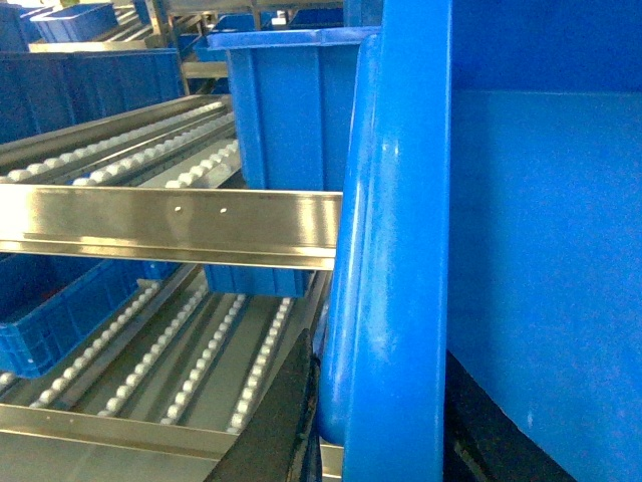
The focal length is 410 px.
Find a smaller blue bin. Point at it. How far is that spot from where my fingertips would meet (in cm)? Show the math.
Where the fingertips would meet: pixel (366, 341), depth ≈ 10.0 cm
Smaller blue bin: pixel (264, 281), depth ≈ 125.8 cm
Ahead = object depth - fingertip depth = 125.8 - 10.0 = 115.8 cm
Right of the fingertips ≈ -21.6 cm
Down from the fingertips ≈ 7.7 cm
Distance = √(ahead² + right² + down²) = √(115.8² + (-21.6)² + 7.7²) = 118.0 cm
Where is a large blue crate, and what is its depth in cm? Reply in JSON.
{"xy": [50, 316], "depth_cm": 102.1}
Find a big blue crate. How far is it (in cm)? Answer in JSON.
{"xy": [291, 77], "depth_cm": 42.1}
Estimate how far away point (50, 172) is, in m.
0.680
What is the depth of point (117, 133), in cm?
101.4
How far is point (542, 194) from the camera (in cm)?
24.8
